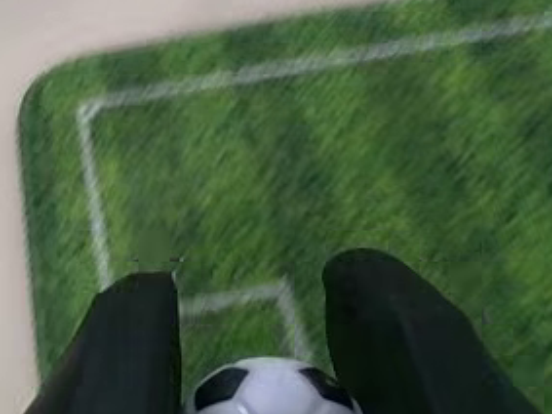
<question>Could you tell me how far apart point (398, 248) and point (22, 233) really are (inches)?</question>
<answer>2.8</answer>
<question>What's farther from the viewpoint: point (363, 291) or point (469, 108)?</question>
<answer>point (469, 108)</answer>
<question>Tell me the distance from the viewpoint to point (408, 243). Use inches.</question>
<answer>5.5</answer>
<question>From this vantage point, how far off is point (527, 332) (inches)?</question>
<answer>5.1</answer>
